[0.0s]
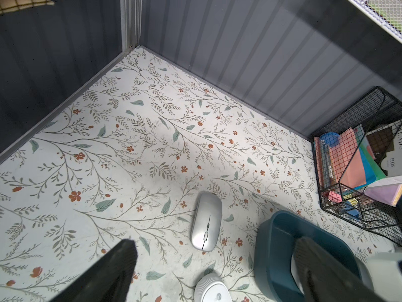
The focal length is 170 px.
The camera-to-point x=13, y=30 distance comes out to 11.5 inches.
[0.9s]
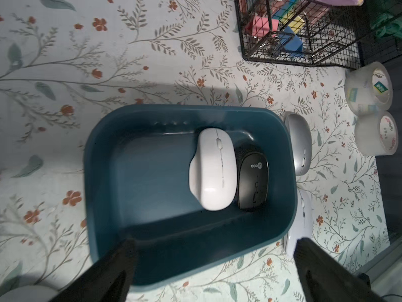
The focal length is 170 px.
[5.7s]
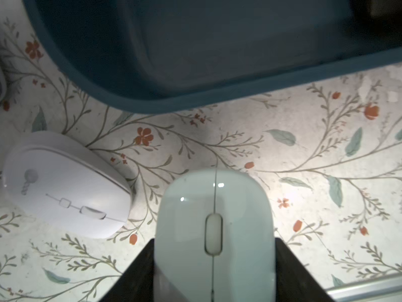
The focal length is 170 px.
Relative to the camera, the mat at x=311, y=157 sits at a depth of 5.4 inches.
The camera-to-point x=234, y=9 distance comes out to 4.8 inches.
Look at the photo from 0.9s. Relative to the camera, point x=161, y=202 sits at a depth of 9.0 inches.
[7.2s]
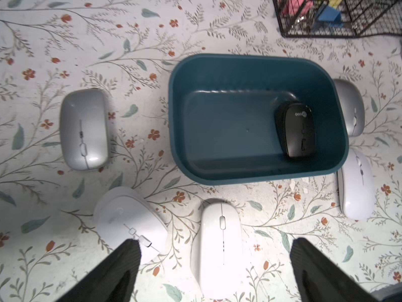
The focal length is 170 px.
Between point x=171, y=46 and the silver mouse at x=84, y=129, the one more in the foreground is the silver mouse at x=84, y=129.
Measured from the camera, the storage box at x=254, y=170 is 10.3 inches away.
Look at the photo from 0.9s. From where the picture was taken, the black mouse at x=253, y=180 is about 9.6 inches away.
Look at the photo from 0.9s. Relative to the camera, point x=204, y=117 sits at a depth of 8.4 inches.
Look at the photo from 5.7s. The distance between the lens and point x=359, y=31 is 4.5 inches.
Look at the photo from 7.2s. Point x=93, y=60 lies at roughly 11.1 inches from the camera.
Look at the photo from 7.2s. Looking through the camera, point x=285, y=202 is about 10.3 inches away.
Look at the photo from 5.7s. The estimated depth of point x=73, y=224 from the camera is 5.5 inches.
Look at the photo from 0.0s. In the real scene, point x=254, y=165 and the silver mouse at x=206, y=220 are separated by 8.9 inches, point to point.
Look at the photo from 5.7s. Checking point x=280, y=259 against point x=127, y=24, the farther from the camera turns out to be point x=127, y=24.
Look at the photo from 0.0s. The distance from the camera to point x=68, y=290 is 2.6 inches.
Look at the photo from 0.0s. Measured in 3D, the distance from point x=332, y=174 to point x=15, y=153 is 31.7 inches.
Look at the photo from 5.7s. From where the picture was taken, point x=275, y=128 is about 5.3 inches away.
